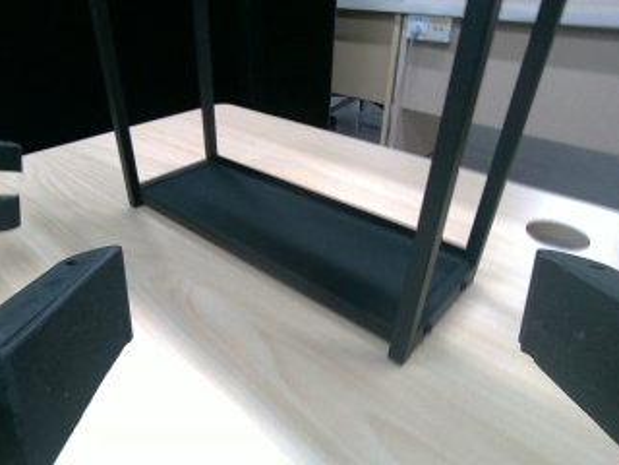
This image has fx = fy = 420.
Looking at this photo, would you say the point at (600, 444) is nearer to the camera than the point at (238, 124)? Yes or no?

Yes.

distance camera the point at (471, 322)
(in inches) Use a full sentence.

The point at (471, 322) appears at a camera distance of 10.1 inches.

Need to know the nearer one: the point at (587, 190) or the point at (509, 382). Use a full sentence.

When the point at (587, 190) and the point at (509, 382) are compared by distance to the camera, the closer is the point at (509, 382).

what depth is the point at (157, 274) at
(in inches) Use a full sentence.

The distance from the camera to the point at (157, 274) comes out to 11.0 inches.

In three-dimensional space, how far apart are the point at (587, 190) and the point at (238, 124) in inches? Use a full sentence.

Going straight from the point at (587, 190) to the point at (238, 124) covers 55.4 inches.

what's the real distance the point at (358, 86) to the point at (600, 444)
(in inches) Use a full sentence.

The estimated distance from the point at (600, 444) to the point at (358, 86) is 66.9 inches.

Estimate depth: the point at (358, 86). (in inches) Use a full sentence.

Along the camera's viewing axis, the point at (358, 86) is 68.7 inches out.

